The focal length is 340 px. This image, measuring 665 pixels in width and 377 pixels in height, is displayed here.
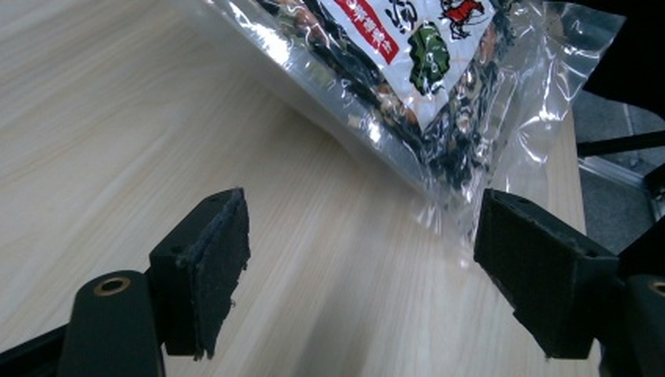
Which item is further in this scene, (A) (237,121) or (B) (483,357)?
(A) (237,121)

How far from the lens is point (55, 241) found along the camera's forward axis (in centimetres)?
13.4

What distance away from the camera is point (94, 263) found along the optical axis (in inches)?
5.21

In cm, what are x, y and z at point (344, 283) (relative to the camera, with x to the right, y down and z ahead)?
(0.5, 4.1, 14.7)

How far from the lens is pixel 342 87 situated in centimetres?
14.5

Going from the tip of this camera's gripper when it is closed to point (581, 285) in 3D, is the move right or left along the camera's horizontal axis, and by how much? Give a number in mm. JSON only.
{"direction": "right", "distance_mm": 40}

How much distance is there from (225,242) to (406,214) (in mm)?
113

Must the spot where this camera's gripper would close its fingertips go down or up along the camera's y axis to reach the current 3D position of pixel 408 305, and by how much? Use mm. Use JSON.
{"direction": "down", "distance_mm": 43}

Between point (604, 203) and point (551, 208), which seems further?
point (604, 203)

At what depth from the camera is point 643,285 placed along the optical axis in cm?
6.4

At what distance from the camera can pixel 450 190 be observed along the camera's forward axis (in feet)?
0.595

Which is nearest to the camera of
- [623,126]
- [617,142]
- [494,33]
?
[494,33]

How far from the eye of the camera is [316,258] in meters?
0.151

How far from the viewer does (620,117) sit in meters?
1.415

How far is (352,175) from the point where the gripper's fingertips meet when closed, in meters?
0.070

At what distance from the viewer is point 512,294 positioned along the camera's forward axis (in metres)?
0.086

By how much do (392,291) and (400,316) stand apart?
0.011 m

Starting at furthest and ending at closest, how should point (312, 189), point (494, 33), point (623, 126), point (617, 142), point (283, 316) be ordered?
point (623, 126) > point (617, 142) > point (494, 33) > point (312, 189) > point (283, 316)

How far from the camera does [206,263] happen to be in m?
0.070

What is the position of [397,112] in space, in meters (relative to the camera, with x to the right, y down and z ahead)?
(0.029, -0.035, 0.155)

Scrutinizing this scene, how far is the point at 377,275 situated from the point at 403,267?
1.4cm

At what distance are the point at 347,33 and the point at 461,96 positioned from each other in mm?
72

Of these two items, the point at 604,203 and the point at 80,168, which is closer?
the point at 80,168

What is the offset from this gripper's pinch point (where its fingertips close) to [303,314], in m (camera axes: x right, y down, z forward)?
(-0.021, 0.043, 0.023)

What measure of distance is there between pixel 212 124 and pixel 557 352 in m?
0.173

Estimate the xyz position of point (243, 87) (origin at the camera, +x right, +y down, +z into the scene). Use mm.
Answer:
(-53, -61, 204)

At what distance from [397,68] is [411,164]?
45mm
